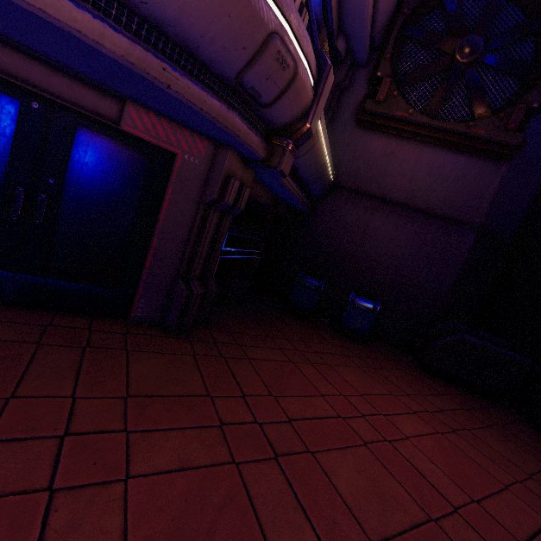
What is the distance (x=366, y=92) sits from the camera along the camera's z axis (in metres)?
8.50

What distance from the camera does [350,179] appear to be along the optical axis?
8.74m

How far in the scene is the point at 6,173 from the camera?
321cm

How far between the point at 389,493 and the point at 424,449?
1.32 meters

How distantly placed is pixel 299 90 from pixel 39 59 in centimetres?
295

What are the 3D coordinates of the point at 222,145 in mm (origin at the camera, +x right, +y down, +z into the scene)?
(-695, -1806, 4003)

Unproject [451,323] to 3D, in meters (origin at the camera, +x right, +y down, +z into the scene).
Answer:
(4.76, 1.38, 7.20)

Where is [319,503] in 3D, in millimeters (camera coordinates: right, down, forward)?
(424, 2003, 2360)

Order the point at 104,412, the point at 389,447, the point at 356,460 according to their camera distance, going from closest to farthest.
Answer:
the point at 104,412, the point at 356,460, the point at 389,447

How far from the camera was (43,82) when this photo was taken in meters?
3.12

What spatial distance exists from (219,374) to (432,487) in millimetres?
2758

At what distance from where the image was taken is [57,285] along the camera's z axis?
3736 mm

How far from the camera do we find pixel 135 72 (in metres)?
2.55

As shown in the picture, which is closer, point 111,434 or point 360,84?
point 111,434

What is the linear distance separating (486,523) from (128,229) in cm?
541

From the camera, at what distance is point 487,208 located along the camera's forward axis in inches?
305

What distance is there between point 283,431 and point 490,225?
28.6 feet

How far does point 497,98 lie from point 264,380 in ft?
30.0

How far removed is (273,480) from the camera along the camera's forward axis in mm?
2426

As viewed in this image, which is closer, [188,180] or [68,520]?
[68,520]

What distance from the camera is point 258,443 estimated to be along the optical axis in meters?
2.78

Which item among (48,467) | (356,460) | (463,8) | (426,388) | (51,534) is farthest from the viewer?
(463,8)

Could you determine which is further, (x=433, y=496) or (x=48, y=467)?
(x=433, y=496)
